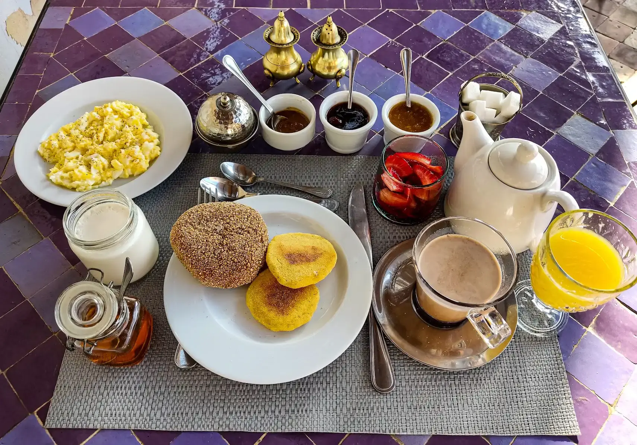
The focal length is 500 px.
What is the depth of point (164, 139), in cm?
63.6
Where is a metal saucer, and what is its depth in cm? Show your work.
Location: (421, 332)
Edges: (374, 279), (486, 363)
Span in pixels = sqrt((486 - 374)**2 + (363 - 279)**2) = 140 px
True span ~ 14.3 cm
Distance = focal length * true span / span in pixels = 500 * 14.3 / 140 = 51.1 cm
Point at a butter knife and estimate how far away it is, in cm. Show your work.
Location: (376, 335)
Edges: (357, 184), (385, 392)
Span in pixels = sqrt((385 - 357)**2 + (392 - 184)**2) = 210 px
True span ~ 21.1 cm
Distance = focal length * true span / span in pixels = 500 * 21.1 / 210 = 50.2 cm
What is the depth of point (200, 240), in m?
0.501
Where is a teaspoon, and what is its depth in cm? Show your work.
Location: (240, 193)
Edges: (199, 184), (337, 205)
Span in pixels = sqrt((337 - 199)**2 + (205 - 184)**2) = 140 px
True span ~ 16.6 cm
Distance = focal length * true span / span in pixels = 500 * 16.6 / 140 = 59.3 cm
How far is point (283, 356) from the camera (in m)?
0.477
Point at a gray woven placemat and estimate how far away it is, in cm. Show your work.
Location: (321, 391)
Edges: (69, 353), (566, 387)
Span in pixels = sqrt((566 - 69)**2 + (387 - 353)**2) = 498 px
True span ~ 48.6 cm
Distance = focal length * true span / span in pixels = 500 * 48.6 / 498 = 48.8 cm
